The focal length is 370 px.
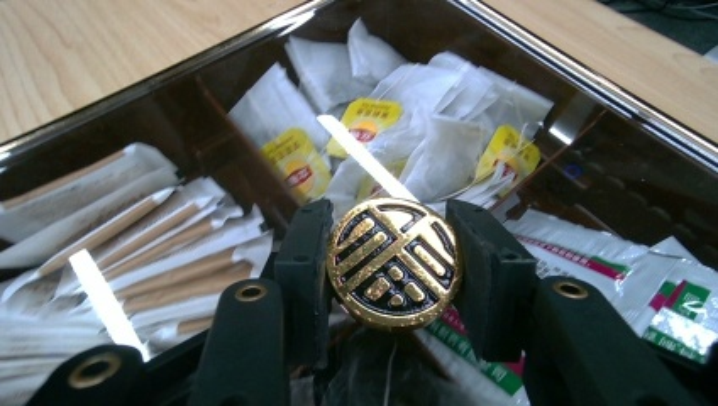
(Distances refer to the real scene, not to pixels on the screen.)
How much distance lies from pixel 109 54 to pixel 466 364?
0.945 ft

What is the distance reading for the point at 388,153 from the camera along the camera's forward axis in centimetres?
14.3

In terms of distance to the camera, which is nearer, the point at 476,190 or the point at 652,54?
the point at 476,190

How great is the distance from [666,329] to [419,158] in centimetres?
10.1

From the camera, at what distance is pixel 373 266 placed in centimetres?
8.6

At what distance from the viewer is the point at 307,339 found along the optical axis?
0.241 ft

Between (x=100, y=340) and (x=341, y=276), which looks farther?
(x=100, y=340)

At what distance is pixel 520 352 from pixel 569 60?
138 millimetres

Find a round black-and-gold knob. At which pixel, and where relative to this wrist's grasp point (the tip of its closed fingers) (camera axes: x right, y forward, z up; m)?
(393, 263), offset (-0.001, -0.026, -0.008)

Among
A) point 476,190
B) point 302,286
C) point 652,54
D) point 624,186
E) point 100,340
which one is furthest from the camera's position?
point 652,54

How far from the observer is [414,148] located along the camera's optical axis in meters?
0.148

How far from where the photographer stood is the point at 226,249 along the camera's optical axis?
0.135 meters

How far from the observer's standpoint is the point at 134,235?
142 millimetres

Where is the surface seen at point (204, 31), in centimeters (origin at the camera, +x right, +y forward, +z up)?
(-11.1, 26.4, 12.4)

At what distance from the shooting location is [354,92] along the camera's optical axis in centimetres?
17.8

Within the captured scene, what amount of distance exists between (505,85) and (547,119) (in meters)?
0.026

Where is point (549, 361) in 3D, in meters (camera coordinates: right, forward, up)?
(0.034, 0.065, -0.028)

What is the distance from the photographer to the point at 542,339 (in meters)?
0.067
